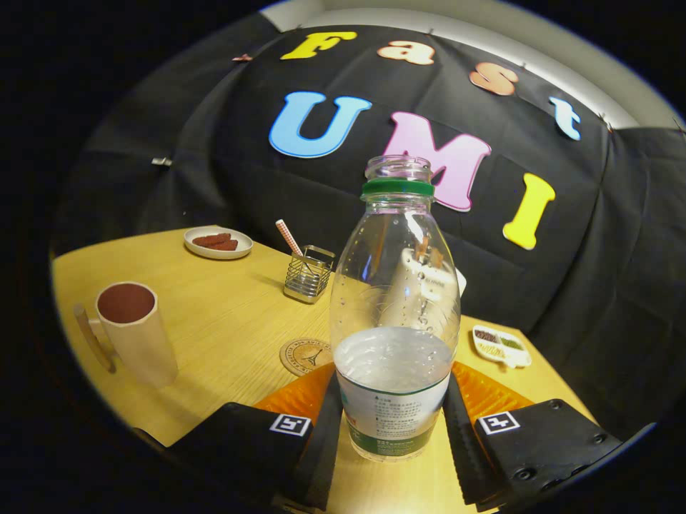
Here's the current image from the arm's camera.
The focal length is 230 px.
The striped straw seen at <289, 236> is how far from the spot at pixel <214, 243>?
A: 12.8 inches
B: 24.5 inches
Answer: A
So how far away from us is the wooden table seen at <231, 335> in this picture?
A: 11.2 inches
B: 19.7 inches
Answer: A
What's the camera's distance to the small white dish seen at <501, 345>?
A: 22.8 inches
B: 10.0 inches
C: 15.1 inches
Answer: C
